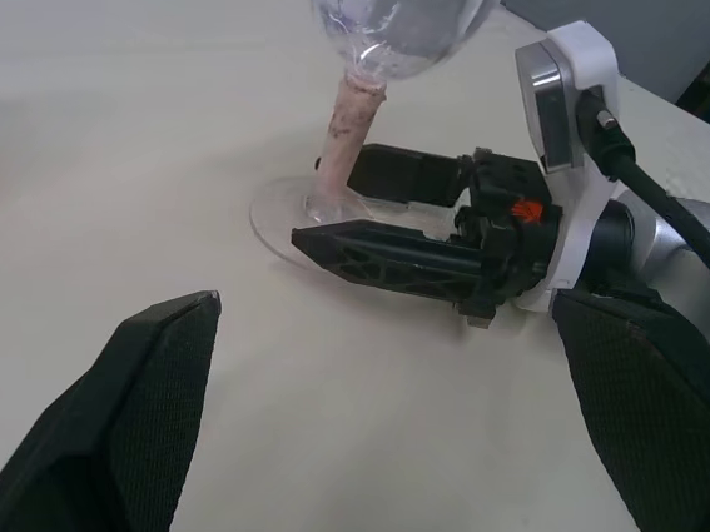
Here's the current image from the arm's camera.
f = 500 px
**What depth would a depth sensor at the camera report for the surface at (416, 317) (meters)?**
The surface at (416, 317) lies at roughly 0.214 m from the camera.

**how far behind the surface at (585, 138), depth-wise, is the surface at (247, 213) (meters)?**
With the surface at (585, 138) set to zero depth, the surface at (247, 213) sits at 0.077 m.

**Out of the surface at (585, 414) and the surface at (266, 217), which is closer in?**
The surface at (585, 414) and the surface at (266, 217) differ in depth, and the closer of them is the surface at (585, 414).

